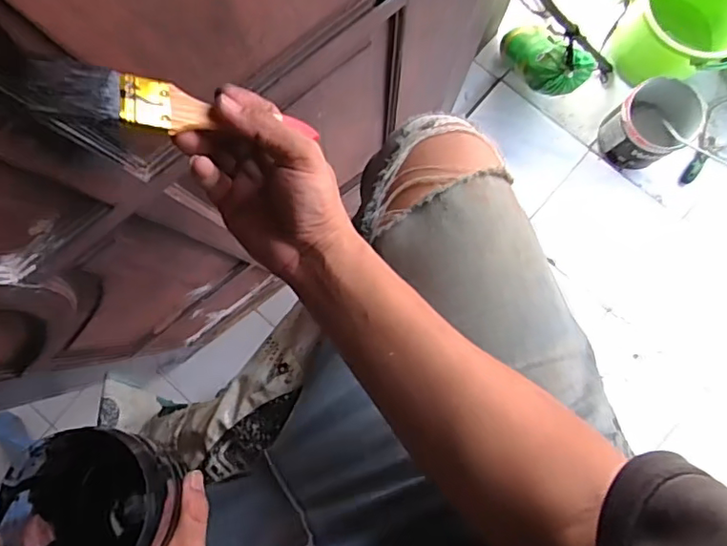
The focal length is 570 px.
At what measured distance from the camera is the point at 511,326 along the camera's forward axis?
0.401 m

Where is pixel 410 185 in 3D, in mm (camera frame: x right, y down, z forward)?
(36, -69, 454)

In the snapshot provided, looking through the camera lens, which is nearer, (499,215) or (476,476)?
(476,476)

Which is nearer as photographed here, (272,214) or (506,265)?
(272,214)

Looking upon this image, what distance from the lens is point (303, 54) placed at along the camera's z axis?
19.03 inches

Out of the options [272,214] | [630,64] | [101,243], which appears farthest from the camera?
[630,64]

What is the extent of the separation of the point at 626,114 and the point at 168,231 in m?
1.200

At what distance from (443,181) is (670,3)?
1557mm

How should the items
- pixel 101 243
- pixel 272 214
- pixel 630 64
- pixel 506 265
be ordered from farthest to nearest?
pixel 630 64, pixel 101 243, pixel 506 265, pixel 272 214

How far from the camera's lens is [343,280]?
34.3cm

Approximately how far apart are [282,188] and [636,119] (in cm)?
136.7

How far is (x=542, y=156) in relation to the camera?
1.533 metres

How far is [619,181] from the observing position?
1505 millimetres

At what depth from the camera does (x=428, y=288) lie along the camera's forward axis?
0.421 metres

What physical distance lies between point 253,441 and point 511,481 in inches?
10.77

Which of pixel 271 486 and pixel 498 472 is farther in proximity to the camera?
pixel 271 486

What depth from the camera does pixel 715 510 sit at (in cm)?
21.5

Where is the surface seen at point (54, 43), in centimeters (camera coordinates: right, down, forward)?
(-15.8, -11.8, 28.2)

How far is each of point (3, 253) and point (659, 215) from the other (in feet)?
4.944

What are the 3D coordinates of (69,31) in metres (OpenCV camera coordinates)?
(-0.152, -0.124, 0.284)

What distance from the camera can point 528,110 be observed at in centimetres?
147.9

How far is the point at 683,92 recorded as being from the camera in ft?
4.540

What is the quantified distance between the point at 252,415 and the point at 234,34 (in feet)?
1.037
